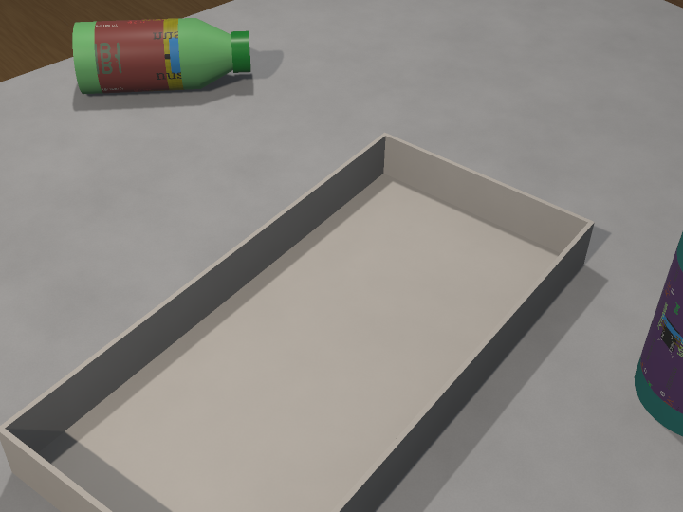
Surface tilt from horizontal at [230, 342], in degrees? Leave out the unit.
0

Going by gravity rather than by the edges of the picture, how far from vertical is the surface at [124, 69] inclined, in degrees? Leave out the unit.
8

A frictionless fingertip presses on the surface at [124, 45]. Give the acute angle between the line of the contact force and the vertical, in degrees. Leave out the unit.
43

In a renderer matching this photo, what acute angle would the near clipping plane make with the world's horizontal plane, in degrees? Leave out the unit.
49

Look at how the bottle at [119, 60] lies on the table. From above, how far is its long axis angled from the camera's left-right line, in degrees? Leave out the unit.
6

